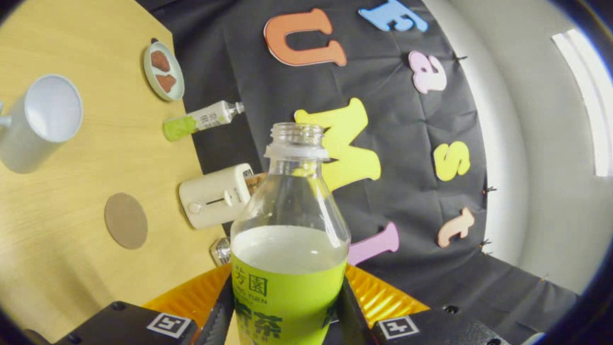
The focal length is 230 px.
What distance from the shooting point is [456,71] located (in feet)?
2.967

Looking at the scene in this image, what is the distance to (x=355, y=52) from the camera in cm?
80.1

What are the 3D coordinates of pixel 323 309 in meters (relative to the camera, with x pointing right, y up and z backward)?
(0.010, -0.082, -0.098)

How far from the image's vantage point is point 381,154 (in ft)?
2.908

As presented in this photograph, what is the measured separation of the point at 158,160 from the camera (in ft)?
1.616

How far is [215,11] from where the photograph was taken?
643mm

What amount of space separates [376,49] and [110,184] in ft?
3.431

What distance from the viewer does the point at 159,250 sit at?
368 mm

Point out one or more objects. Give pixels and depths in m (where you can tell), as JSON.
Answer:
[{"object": "cream toaster", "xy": [216, 196], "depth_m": 0.502}, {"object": "white wall", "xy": [539, 148]}, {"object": "small plate", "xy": [164, 71], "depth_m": 0.546}, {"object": "juice bottle", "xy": [289, 254], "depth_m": 0.093}, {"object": "round brown coaster", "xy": [126, 221], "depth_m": 0.297}, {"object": "wooden table", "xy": [42, 254]}]

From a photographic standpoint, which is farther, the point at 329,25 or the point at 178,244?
the point at 329,25

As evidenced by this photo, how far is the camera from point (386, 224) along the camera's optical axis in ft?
2.987

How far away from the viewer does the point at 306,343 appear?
0.095 m

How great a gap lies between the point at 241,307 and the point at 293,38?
934 mm

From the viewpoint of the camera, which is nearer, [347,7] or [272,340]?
[272,340]

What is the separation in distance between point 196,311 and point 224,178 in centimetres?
46.5

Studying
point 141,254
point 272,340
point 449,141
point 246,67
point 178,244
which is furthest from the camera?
point 449,141

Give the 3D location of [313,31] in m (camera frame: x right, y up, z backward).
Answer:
(0.040, 0.651, -0.751)

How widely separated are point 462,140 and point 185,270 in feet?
4.213
